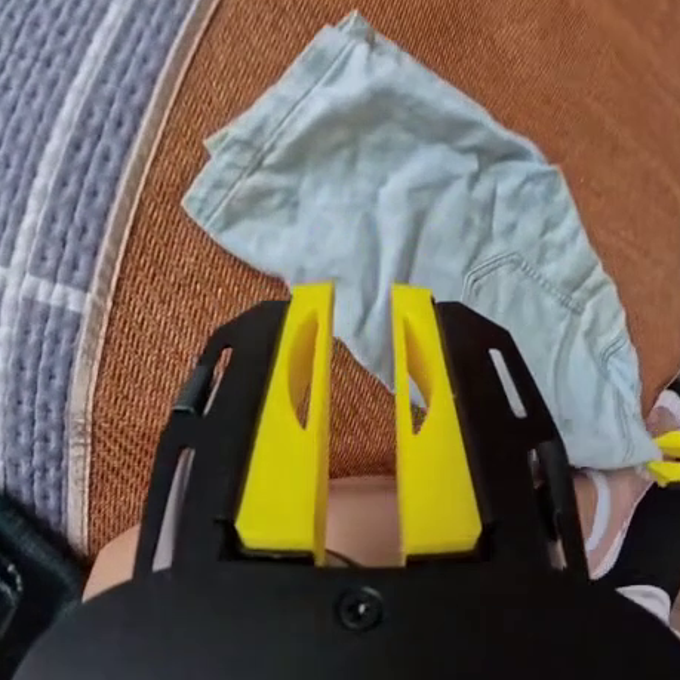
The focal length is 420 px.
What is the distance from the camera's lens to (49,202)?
261 mm

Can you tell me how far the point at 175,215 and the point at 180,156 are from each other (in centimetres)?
4.8

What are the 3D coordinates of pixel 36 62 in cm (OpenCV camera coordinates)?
(-24.7, -20.8, 23.0)

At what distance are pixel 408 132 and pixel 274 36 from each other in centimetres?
15.4

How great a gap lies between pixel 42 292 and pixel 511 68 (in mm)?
544

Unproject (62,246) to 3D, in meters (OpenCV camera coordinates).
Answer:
(-0.212, -0.065, 0.272)

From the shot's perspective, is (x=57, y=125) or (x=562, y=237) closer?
(x=57, y=125)

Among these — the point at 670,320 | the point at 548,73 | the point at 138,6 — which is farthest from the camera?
the point at 670,320

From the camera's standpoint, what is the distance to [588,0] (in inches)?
17.27

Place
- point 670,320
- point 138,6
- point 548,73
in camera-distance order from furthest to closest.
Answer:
1. point 670,320
2. point 548,73
3. point 138,6

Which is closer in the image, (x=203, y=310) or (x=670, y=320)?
(x=203, y=310)

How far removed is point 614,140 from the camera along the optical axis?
497mm

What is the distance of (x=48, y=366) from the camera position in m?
0.28

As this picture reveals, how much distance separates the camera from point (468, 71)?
38.6 cm

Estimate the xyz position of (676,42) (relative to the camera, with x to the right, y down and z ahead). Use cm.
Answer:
(72.7, -62.1, 55.4)

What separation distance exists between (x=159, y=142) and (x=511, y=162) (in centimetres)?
35.5

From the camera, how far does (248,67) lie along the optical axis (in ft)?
0.99

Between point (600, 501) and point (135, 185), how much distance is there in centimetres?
71.5

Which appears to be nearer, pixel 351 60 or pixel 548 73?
pixel 351 60

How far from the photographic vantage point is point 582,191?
483 mm

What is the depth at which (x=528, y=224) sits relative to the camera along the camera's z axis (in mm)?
428

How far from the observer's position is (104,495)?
316 mm

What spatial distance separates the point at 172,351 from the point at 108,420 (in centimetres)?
7.8
